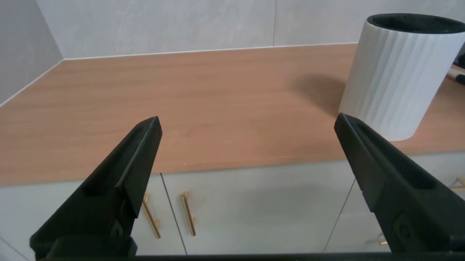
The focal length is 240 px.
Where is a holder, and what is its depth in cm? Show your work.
Location: (399, 72)
Edges: (358, 44), (438, 88)
Apparent size = sqrt((438 - 358)^2 + (88 - 44)^2) = 91 px
Physical size: about 15.1 cm
Distance = focal length * physical size / apparent size = 240 * 15.1 / 91 = 39.8 cm
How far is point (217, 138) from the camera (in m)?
0.47
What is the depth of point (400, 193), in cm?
7.9
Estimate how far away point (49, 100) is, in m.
0.62
